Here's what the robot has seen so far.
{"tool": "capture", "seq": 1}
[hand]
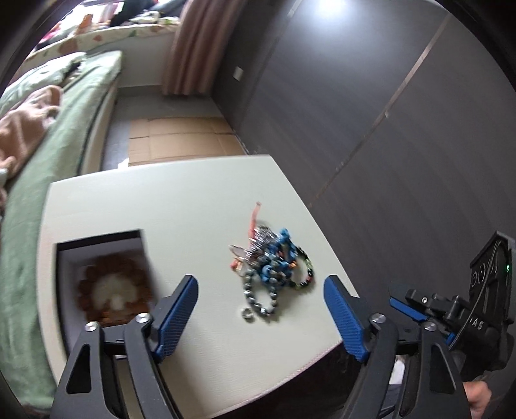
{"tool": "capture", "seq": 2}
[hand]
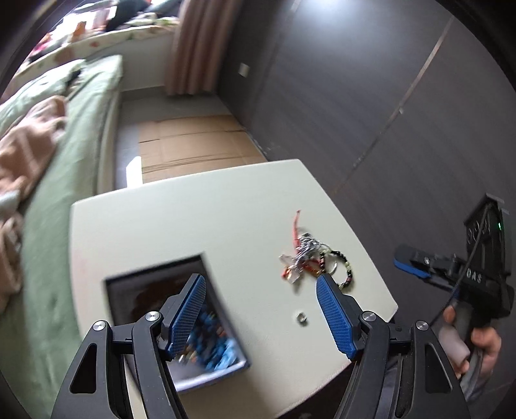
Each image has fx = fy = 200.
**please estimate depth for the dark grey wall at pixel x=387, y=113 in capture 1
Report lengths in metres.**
Roughly 0.435m from the viewpoint.

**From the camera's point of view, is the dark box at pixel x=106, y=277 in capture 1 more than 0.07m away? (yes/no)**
Yes

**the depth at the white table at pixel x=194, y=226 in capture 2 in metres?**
0.254m or so.

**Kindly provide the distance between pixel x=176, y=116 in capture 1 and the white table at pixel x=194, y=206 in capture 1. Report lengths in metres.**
approx 1.203m

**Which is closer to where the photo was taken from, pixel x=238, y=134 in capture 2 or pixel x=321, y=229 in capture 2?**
Pixel x=321, y=229 in capture 2 sits closer.

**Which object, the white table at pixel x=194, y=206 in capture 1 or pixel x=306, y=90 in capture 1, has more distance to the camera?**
Pixel x=306, y=90 in capture 1.

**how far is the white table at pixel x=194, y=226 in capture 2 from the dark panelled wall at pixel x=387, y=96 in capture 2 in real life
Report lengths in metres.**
Best guess: 0.663m.

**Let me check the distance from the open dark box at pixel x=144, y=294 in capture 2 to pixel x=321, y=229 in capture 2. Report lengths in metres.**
Approximately 0.271m.

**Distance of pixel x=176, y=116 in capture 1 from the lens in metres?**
The depth is 1.124m.

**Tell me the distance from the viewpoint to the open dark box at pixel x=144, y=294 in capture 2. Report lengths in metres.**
It's roughly 0.171m from the lens.

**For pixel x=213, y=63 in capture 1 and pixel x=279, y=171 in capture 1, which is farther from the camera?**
The more distant is pixel x=213, y=63 in capture 1.

